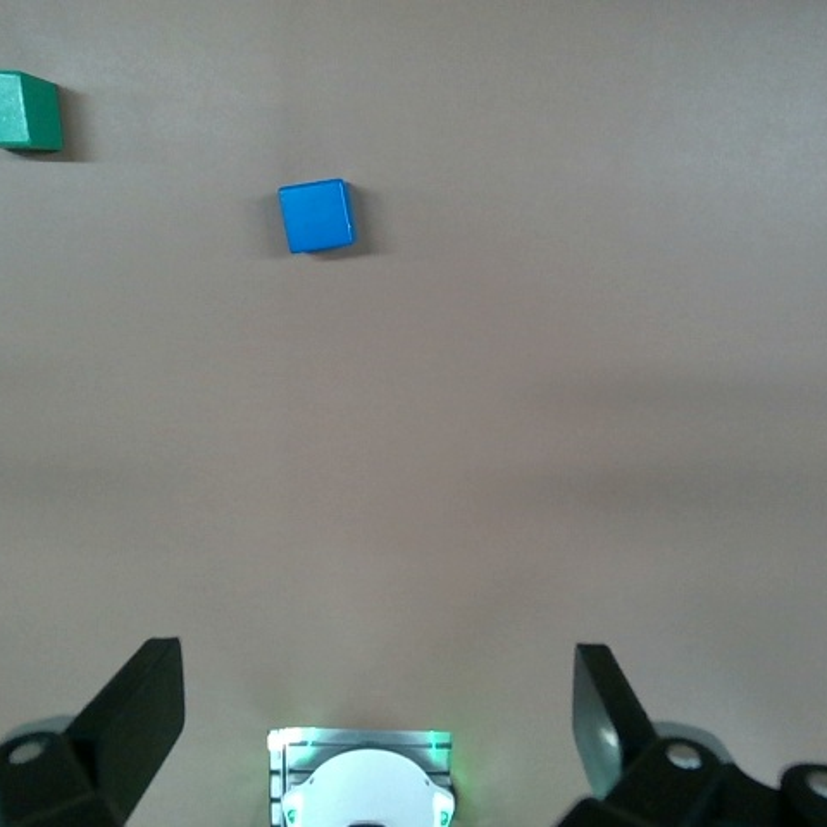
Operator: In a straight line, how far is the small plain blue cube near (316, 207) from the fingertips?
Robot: 41.4cm.
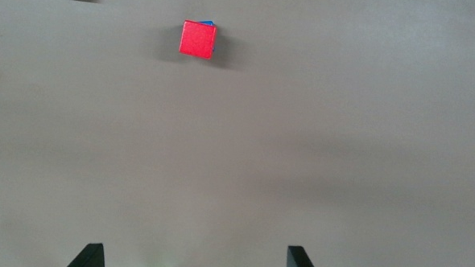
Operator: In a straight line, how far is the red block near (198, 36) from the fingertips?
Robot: 38.9cm.
